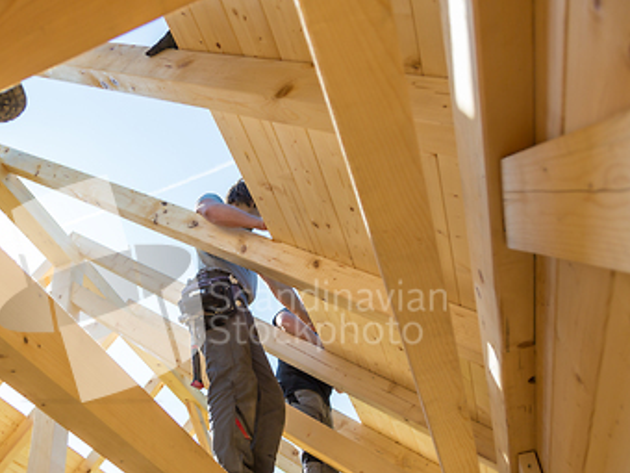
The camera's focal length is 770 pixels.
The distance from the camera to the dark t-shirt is 468 cm.
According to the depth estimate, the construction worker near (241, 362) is 311 cm from the camera.
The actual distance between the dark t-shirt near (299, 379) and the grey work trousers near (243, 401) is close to 174 cm.
